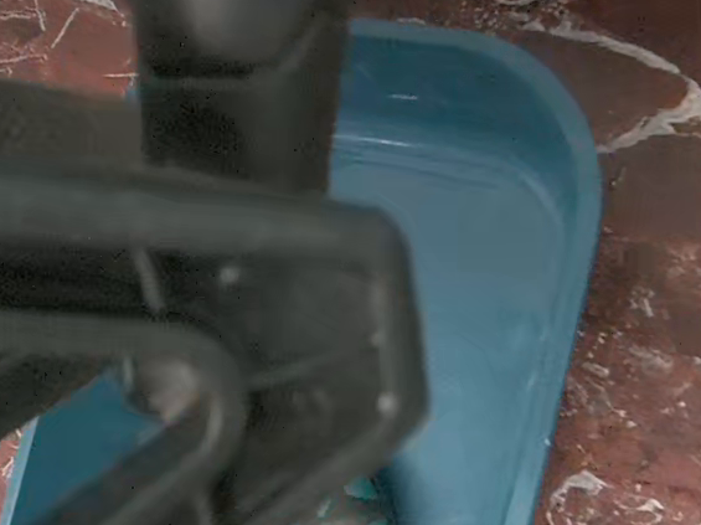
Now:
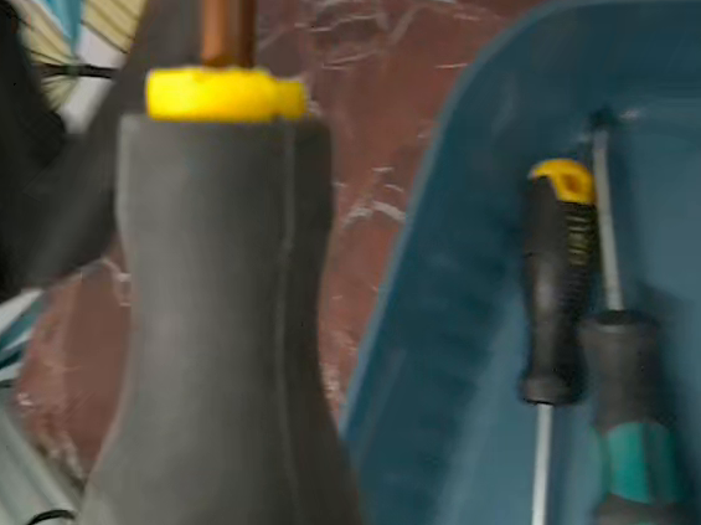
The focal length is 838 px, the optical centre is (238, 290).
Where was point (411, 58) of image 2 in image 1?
[73, 64]
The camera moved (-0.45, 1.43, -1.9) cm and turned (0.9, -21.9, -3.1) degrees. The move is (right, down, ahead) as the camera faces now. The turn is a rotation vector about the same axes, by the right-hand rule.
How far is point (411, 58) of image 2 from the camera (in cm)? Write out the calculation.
In image 1: (73, 64)
Lens distortion: small, but non-square pixels can throw off triangulation
Estimated depth ≈ 41.8 cm
